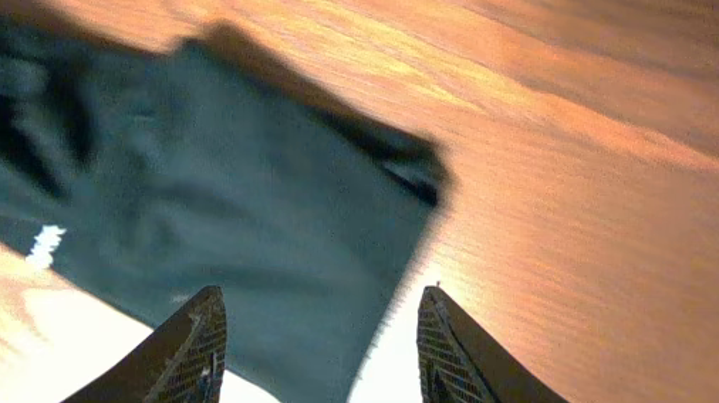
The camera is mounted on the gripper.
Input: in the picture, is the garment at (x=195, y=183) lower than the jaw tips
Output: no
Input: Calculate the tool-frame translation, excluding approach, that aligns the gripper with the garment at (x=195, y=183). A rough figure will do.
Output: 80 millimeters left and 63 millimeters down
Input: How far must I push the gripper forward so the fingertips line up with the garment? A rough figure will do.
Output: 178 millimeters
